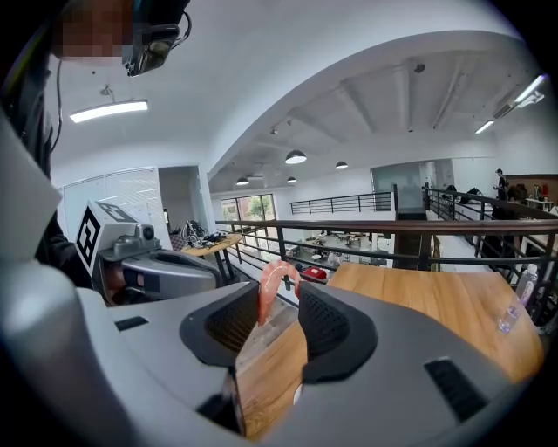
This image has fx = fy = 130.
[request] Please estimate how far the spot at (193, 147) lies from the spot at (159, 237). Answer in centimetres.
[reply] 201.2 centimetres
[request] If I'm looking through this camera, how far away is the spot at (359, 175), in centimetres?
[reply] 507.0 centimetres
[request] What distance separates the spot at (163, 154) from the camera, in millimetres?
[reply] 1984 millimetres
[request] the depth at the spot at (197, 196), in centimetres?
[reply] 291.1 centimetres
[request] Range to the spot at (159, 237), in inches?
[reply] 81.8 inches
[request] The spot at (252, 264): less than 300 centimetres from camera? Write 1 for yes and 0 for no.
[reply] 1
